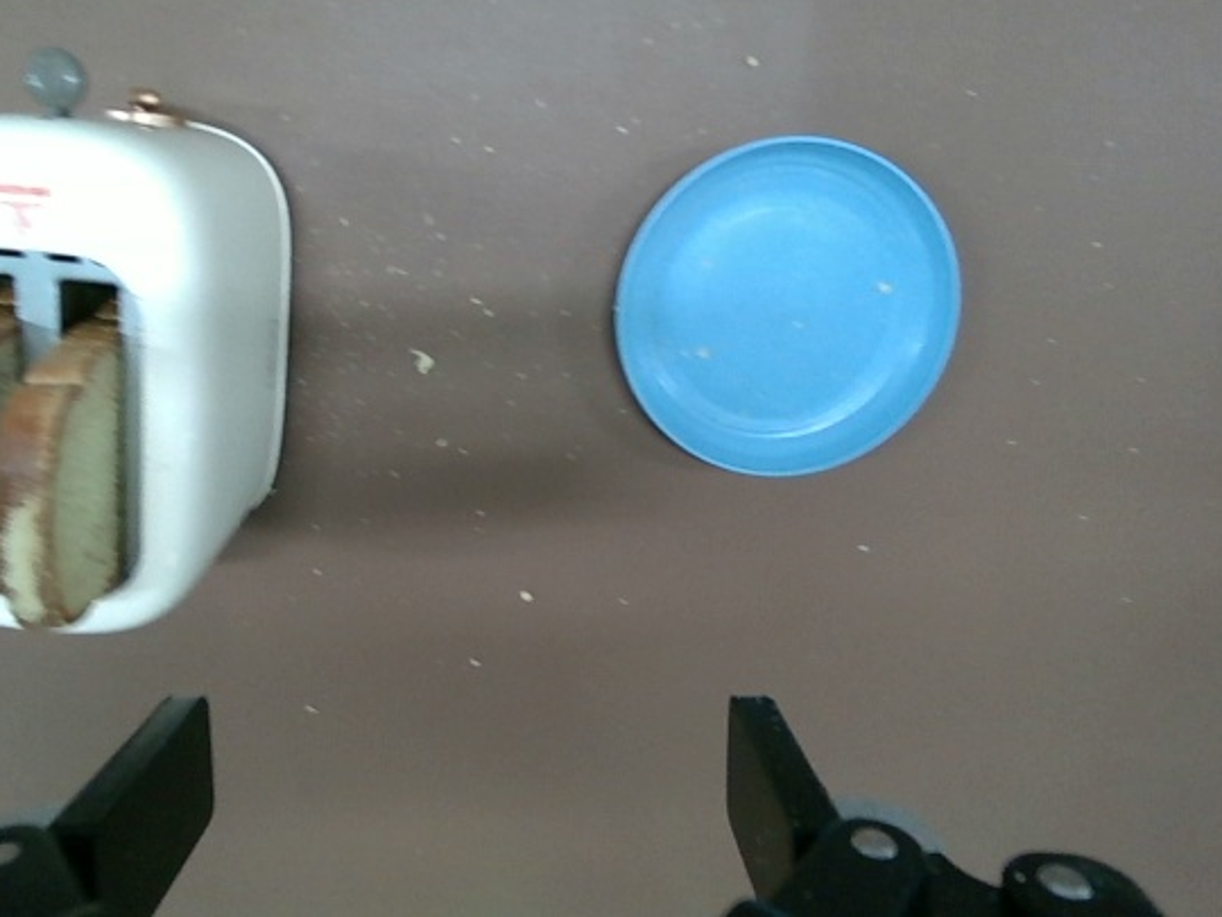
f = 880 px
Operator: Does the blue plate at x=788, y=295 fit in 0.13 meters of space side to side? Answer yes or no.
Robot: No.
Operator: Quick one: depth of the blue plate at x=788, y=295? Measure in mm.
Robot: 519 millimeters.
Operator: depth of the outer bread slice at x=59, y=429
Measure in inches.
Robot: 11.9 inches.
